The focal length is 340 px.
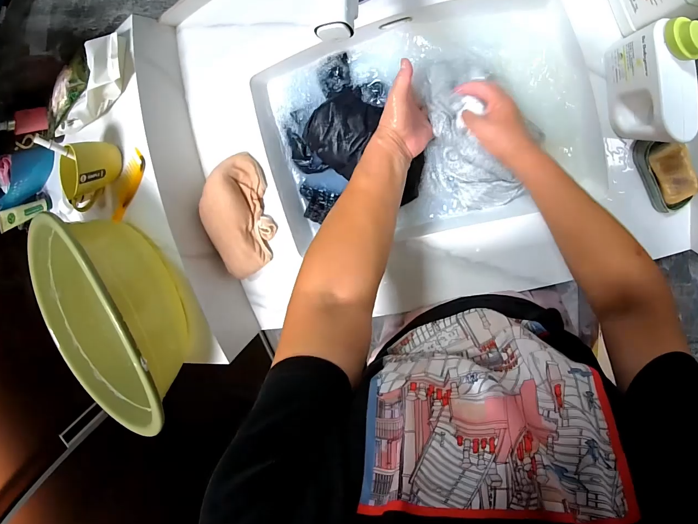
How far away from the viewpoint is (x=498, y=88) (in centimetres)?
35.2

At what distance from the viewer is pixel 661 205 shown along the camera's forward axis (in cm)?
33.1

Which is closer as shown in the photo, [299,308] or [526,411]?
[526,411]

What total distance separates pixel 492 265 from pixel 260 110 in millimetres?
448

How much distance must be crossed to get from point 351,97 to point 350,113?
0.097 feet

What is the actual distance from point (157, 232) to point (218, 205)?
0.118 meters

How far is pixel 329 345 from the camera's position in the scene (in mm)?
292

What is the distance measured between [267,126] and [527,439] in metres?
0.550

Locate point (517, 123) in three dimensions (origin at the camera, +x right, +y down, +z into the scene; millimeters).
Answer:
(194, -164, 337)

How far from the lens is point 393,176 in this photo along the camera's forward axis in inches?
15.48

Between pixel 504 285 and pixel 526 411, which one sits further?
pixel 504 285

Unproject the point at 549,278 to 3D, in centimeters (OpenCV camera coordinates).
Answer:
(30.7, 2.9, 45.6)

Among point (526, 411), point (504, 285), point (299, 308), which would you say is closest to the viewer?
point (526, 411)

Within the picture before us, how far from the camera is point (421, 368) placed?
275 millimetres

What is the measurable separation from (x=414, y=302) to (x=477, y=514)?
38.0 centimetres

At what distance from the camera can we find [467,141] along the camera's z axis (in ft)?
1.407

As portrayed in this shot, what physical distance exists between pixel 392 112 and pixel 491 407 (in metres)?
0.356

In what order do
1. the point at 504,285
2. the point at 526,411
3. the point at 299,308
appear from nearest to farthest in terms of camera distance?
the point at 526,411
the point at 299,308
the point at 504,285

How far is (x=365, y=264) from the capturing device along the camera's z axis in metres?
0.350

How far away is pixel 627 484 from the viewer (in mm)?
113

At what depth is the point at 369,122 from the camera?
0.487m

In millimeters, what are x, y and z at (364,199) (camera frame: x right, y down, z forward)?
(17, -70, 373)
